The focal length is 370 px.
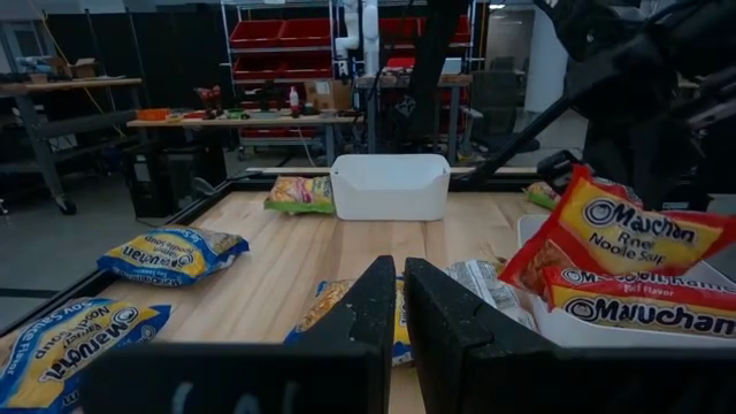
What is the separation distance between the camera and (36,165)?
11.051 feet

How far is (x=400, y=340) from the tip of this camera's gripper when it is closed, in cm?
21.9

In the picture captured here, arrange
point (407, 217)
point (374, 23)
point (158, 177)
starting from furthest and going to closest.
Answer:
1. point (158, 177)
2. point (374, 23)
3. point (407, 217)

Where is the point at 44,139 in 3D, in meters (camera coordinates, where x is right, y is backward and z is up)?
(-2.830, -3.194, 0.613)

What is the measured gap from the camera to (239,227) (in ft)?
2.009

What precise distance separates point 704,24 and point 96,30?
16.558 ft

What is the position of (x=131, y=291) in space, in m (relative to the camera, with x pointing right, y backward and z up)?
(-0.288, -0.445, -0.098)

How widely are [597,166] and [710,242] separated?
106mm

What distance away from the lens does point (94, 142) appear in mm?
3625

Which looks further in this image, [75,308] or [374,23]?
[374,23]

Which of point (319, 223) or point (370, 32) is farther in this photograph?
point (370, 32)

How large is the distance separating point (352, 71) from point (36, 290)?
2462 mm

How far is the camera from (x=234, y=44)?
4593 mm

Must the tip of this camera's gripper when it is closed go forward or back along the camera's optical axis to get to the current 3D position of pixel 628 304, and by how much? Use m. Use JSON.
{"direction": "forward", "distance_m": 0.143}

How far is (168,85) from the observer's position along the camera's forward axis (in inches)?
164.03

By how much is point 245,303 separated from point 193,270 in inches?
3.22

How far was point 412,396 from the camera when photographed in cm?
29.4

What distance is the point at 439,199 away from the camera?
0.611 meters

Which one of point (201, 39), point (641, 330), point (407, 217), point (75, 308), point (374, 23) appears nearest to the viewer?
point (641, 330)

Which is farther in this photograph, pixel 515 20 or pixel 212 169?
pixel 515 20

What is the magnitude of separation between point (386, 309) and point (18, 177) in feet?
15.884

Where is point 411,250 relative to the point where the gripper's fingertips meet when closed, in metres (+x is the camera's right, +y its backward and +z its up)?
(0.047, -0.418, -0.037)

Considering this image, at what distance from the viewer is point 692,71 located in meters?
0.326

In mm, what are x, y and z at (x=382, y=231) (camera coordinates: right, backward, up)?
(19, -588, -34)

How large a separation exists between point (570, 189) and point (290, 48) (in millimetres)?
4986

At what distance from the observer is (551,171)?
1.303ft

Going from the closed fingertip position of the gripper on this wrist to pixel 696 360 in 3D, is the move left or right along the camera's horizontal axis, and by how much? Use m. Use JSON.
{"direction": "right", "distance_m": 0.021}
